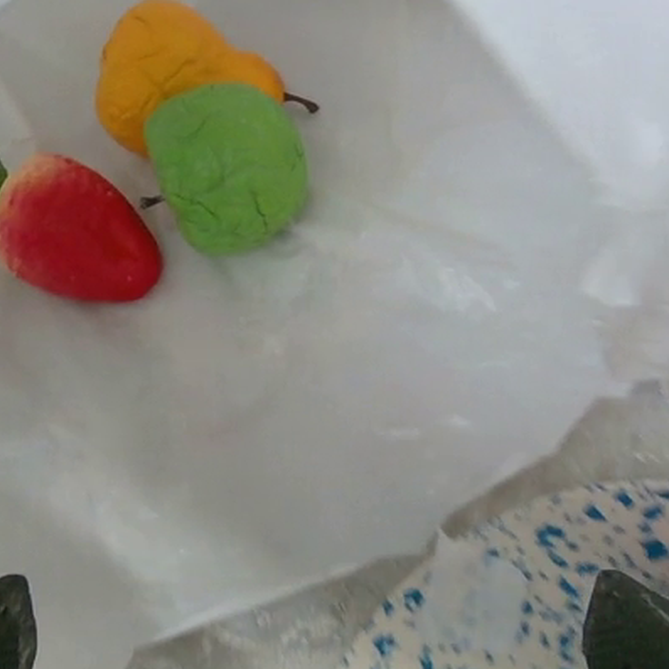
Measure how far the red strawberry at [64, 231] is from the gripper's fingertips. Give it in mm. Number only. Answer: 223
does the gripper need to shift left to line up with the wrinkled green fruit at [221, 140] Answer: Yes.
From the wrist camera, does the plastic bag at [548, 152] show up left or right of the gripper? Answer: right
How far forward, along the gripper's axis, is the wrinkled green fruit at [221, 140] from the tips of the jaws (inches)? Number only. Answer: 7.5
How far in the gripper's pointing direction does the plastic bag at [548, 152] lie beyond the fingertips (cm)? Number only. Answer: 24.1
